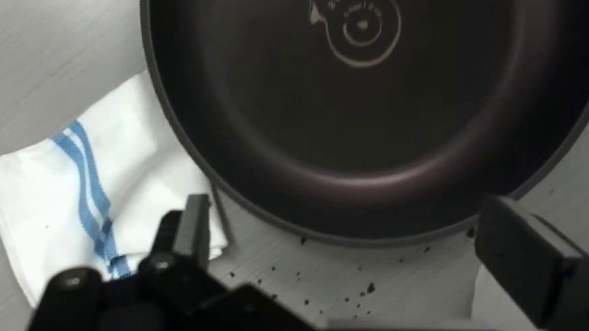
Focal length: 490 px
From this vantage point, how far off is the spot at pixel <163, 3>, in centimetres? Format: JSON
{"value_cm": 31.8}
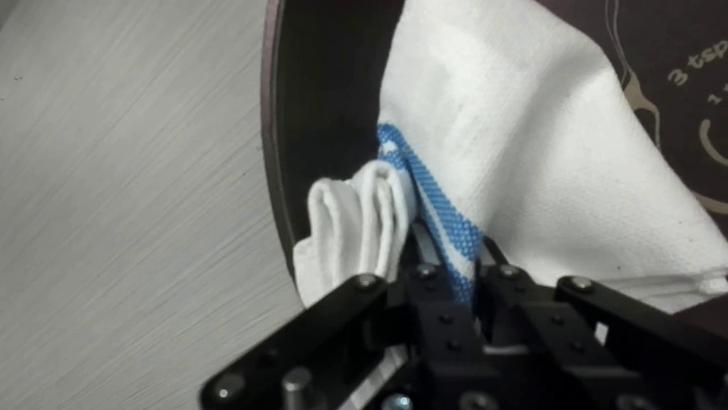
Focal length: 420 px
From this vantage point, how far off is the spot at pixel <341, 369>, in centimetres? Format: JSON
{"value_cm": 10.3}
